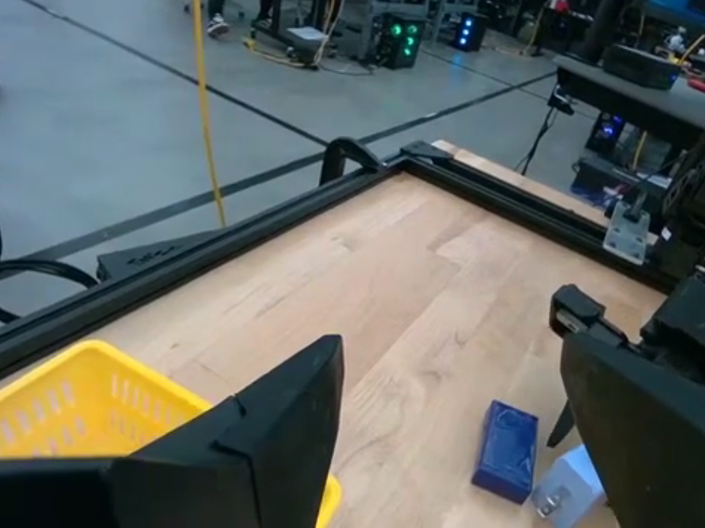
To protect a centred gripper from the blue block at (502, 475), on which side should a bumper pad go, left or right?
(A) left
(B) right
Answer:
(B) right
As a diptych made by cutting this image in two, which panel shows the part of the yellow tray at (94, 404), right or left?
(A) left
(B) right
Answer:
(A) left
